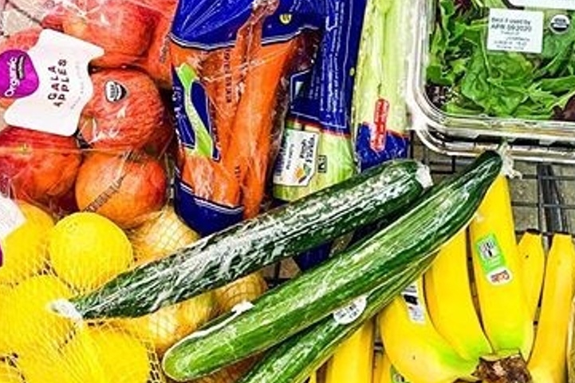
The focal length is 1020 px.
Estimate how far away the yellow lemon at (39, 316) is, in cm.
83.4
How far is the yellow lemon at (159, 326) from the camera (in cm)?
87.0
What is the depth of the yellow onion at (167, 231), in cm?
91.9
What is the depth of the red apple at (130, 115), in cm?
89.5
